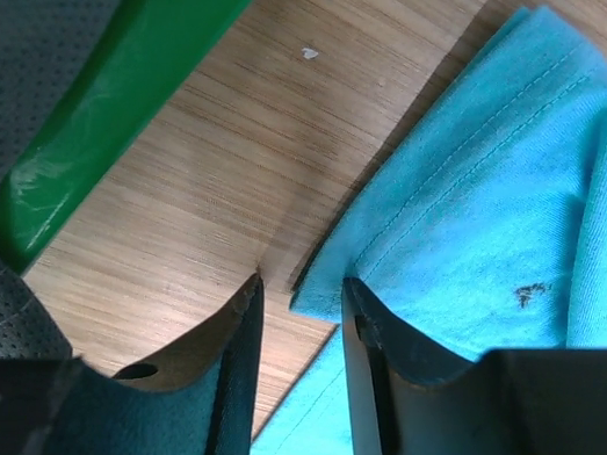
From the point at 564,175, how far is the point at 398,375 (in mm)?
80

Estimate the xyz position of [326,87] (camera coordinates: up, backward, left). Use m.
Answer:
(0.035, -0.116, -0.006)

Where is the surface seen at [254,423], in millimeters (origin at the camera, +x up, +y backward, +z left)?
(-83, -193, 21)

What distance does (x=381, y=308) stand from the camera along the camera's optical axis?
0.117 m

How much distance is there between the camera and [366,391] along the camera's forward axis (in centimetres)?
8.8

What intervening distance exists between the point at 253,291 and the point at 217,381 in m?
0.060

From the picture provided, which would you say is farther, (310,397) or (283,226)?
(310,397)

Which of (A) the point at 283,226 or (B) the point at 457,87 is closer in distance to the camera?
(B) the point at 457,87

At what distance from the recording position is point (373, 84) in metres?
0.115

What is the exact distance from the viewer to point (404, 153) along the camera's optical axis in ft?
0.403

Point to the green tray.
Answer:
(117, 103)

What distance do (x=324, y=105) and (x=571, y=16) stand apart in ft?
0.206

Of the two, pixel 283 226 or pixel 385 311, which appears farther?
pixel 283 226

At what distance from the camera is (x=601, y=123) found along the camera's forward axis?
4.18 inches

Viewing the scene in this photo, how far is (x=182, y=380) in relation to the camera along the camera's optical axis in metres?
0.072

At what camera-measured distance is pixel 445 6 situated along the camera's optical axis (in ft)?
0.346

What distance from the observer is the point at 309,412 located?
188 mm

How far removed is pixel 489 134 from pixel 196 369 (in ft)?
0.291
